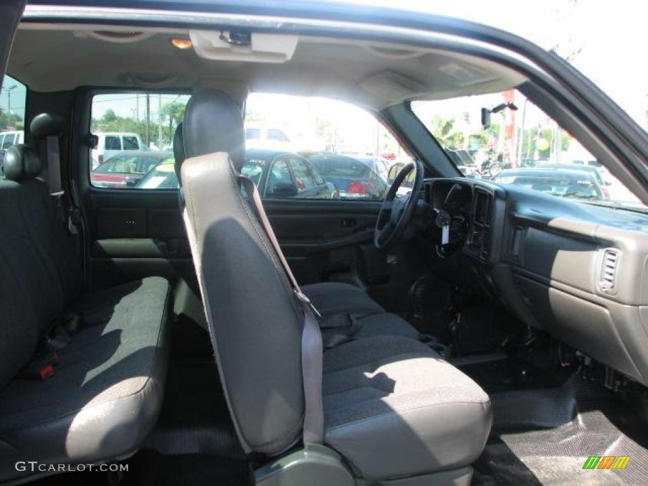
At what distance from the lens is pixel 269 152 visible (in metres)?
3.37

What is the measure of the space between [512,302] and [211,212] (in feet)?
4.82

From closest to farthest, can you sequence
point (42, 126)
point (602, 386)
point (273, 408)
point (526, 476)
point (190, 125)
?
point (273, 408) → point (190, 125) → point (526, 476) → point (602, 386) → point (42, 126)

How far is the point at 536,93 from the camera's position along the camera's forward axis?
161 cm

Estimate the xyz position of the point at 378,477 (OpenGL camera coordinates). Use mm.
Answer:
(147, -631, -1492)

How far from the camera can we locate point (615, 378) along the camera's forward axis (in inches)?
84.8

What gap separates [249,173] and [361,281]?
3.01 feet

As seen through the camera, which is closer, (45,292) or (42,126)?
(45,292)

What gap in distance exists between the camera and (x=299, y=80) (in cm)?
299

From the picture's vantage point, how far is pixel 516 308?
233cm

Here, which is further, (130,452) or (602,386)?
(602,386)

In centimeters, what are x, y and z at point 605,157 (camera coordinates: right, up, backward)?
(80, 24, -156)

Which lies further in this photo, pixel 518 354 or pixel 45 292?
pixel 518 354

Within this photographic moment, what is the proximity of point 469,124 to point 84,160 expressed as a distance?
6.96ft

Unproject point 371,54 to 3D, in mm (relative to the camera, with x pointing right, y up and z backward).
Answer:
(198, 795, -2334)

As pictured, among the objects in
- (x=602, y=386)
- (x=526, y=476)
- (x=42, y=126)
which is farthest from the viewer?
(x=42, y=126)

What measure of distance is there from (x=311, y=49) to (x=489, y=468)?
5.83ft

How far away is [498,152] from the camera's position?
11.5ft

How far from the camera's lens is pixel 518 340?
2719mm

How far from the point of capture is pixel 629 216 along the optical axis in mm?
1967

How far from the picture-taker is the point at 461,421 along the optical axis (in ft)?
4.94

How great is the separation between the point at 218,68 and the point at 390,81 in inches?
34.2

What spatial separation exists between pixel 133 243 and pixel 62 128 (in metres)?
0.72
